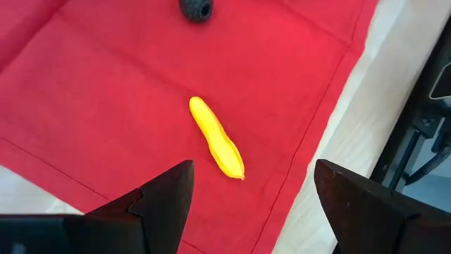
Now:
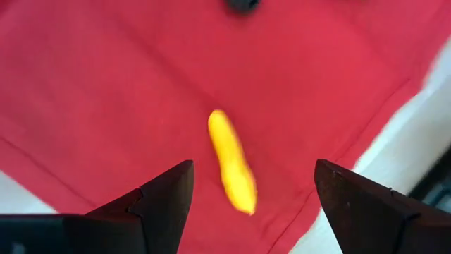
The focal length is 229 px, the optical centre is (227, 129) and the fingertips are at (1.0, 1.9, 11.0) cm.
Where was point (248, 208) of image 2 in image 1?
[239, 174]
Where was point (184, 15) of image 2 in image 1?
[154, 30]
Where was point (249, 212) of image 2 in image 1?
[240, 177]
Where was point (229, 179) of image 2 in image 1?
[216, 151]
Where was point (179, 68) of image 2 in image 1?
[157, 69]
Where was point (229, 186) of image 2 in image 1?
[218, 157]
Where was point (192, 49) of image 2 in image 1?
[164, 54]
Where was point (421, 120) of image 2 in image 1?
[374, 75]
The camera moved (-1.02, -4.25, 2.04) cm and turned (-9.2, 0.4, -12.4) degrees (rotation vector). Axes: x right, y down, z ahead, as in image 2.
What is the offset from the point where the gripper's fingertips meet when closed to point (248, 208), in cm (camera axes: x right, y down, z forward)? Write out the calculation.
Same point in image 1: (239, 174)
Lens distortion: small
Without the rotation = (239, 174) rotated by (9.2, -0.4, 12.4) degrees = (231, 138)
Shift in y = 138 - 208 = -70 px
Pixels from centre = 138 - 129 = 9 px
Depth = (focal length * move down - pixels from centre * move ahead) / shift = (229 * (-4.25) - 9 * 2.04) / (-70) = (-973.25 - 18.36) / (-70) = -991.61 / (-70) = 14.2 cm
Right of the camera = (x - centre x) * depth / focal length = (248 - 227) * 14.2 / 229 = 1.3 cm
Down from the camera = (y - centre y) * depth / focal length = (208 - 129) * 14.2 / 229 = 4.9 cm
Offset = (right, down, depth) - fingertips = (1.3, 4.9, 14.2) - (1.0, 1.9, 11.0) = (0.3, 3.0, 3.2) cm
Between the fingers? no
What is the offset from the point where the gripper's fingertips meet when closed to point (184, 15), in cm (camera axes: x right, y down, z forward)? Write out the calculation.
Same point in image 1: (154, 30)
Lens distortion: small
Without the rotation = (154, 30) rotated by (9.2, -0.4, 12.4) degrees = (175, -33)
Shift in y = -33 - 15 = -48 px
Pixels from centre = -33 - 129 = -162 px
Depth = (focal length * move down - pixels from centre * move ahead) / shift = (229 * (-4.25) - (-162) * 2.04) / (-48) = (-973.25 - (-330.48)) / (-48) = -642.77 / (-48) = 13.4 cm
Right of the camera = (x - centre x) * depth / focal length = (184 - 227) * 13.4 / 229 = -2.5 cm
Down from the camera = (y - centre y) * depth / focal length = (15 - 129) * 13.4 / 229 = -6.7 cm
Offset = (right, down, depth) - fingertips = (-2.5, -6.7, 13.4) - (1.0, 1.9, 11.0) = (-3.5, -8.6, 2.4) cm
Between the fingers? no
